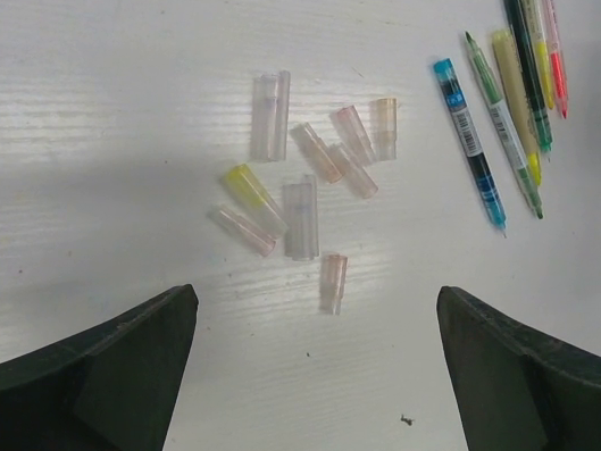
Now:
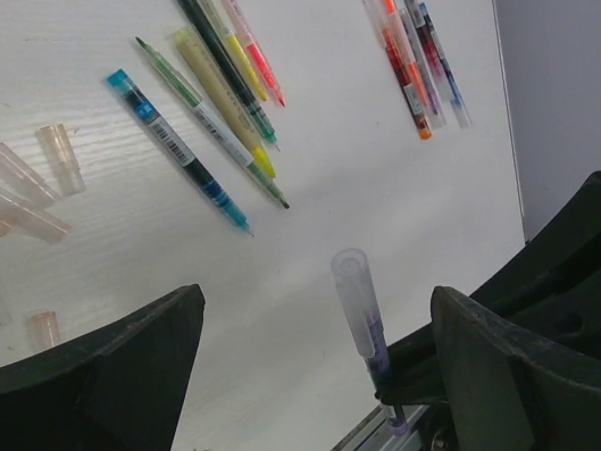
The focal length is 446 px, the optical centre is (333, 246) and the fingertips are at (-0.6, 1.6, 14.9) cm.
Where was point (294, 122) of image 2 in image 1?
[569, 136]
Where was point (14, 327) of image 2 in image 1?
[317, 260]
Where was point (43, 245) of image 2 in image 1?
[352, 198]
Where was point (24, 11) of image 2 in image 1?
out of view
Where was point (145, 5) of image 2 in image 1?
[479, 4]
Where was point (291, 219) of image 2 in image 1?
[540, 230]
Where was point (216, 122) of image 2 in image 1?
[508, 121]
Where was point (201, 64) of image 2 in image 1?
[511, 64]
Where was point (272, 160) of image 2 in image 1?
[542, 169]
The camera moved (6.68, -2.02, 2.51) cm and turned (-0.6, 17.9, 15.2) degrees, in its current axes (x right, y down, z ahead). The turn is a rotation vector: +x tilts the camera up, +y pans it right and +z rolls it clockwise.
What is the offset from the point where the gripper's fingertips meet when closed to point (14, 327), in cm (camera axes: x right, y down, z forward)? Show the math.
In image 1: (317, 260)
Lens distortion: small
Corrected for the turn = (317, 260) rotated by (0.6, -17.9, -15.2) degrees = (177, 279)
Parallax in x = 177 - 14 = 163 px
Pixels from centre = 177 - 333 = -156 px
Depth = (focal length · move right - pixels from centre · move ahead) / parallax = (446 · 6.68 - (-156) · 2.51) / 163 = (2979.28 - (-391.56)) / 163 = 3370.84 / 163 = 20.7 cm
Right of the camera ≈ -15.1 cm
Down from the camera ≈ 3.8 cm
From the fingertips = (right, down, depth) - fingertips = (-15.1, 3.8, 20.7) - (-0.6, 1.6, 14.9) = (-14.5, 2.2, 5.8) cm
Between the fingers? no
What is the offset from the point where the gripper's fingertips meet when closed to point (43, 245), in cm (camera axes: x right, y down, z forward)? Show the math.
In image 1: (352, 198)
Lens distortion: small
Corrected for the turn = (352, 198) rotated by (0.6, -17.9, -15.2) degrees = (196, 207)
Parallax in x = 196 - 43 = 153 px
Pixels from centre = 196 - 333 = -137 px
Depth = (focal length · move right - pixels from centre · move ahead) / parallax = (446 · 6.68 - (-137) · 2.51) / 153 = (2979.28 - (-343.87)) / 153 = 3323.15 / 153 = 21.7 cm
Right of the camera ≈ -14.3 cm
Down from the camera ≈ 0.0 cm
From the fingertips = (right, down, depth) - fingertips = (-14.3, 0.0, 21.7) - (-0.6, 1.6, 14.9) = (-13.7, -1.6, 6.8) cm
Between the fingers? no
